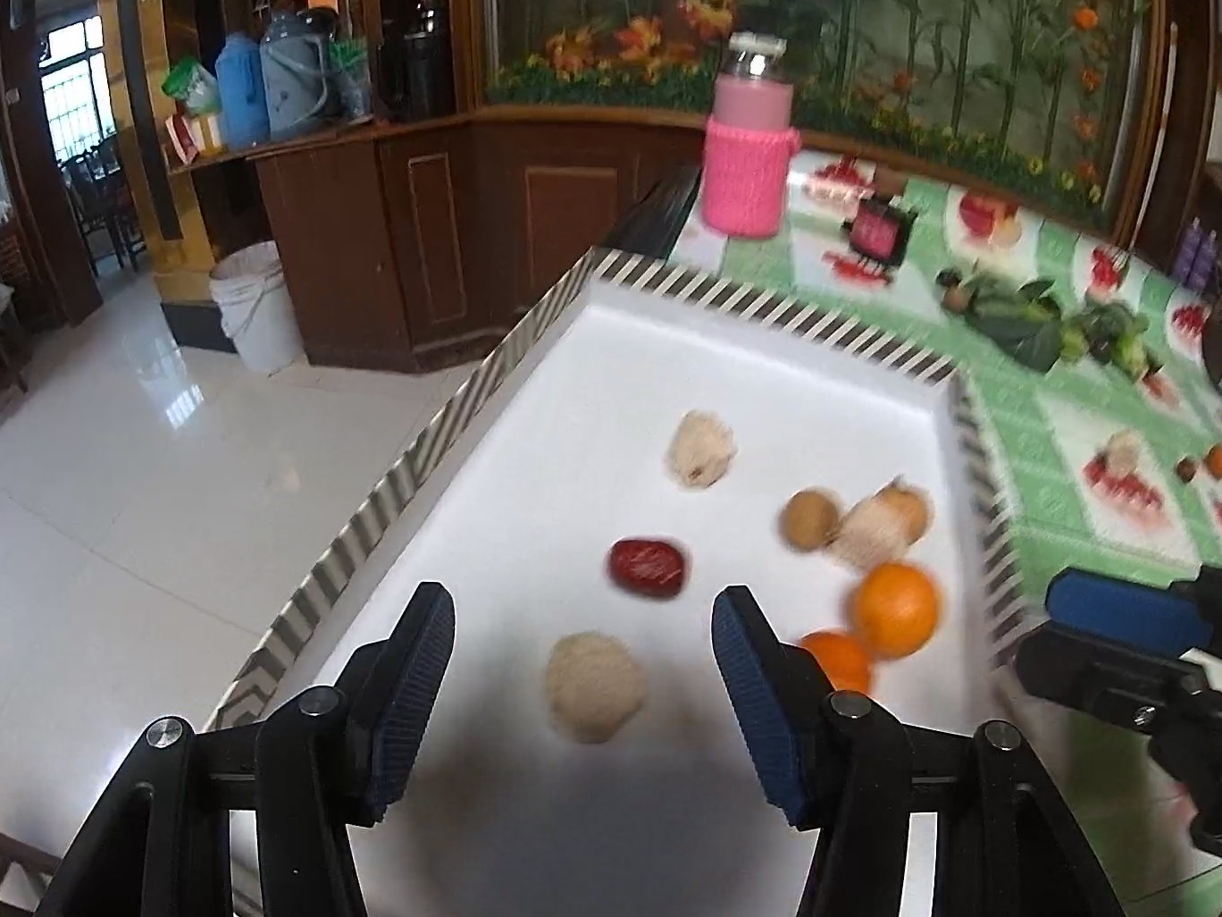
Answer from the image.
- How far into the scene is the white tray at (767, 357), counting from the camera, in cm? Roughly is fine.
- It's about 29 centimetres away.
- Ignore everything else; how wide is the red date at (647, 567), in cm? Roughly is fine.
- Looks like 3 centimetres.
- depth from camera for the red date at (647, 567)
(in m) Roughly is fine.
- Estimated at 0.18 metres.
